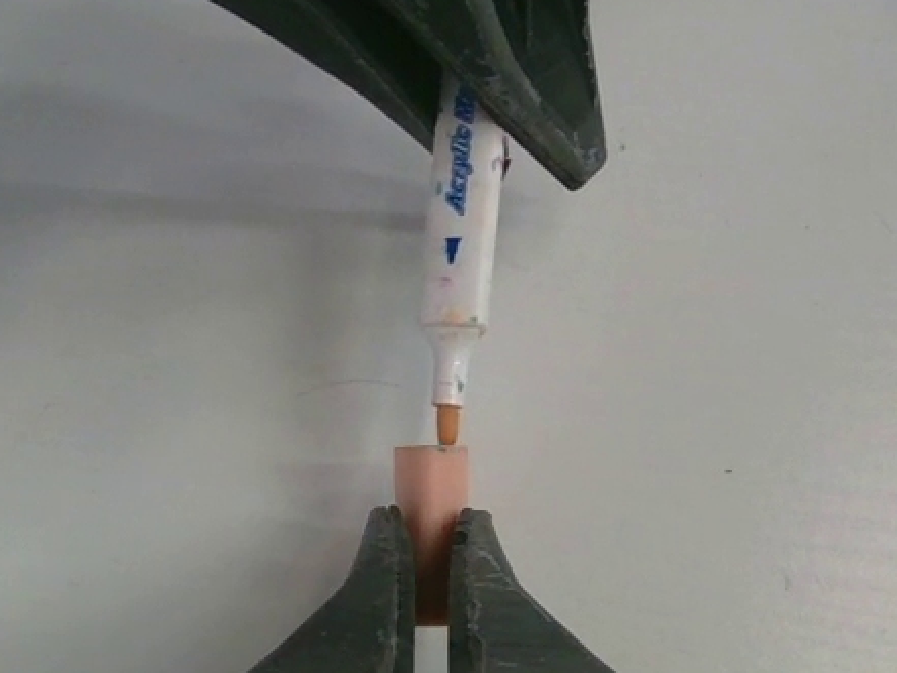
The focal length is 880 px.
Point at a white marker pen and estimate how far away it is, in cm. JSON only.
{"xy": [470, 141], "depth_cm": 15.2}
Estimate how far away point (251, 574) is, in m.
0.166
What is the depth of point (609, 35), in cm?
21.7
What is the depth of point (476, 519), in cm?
13.9
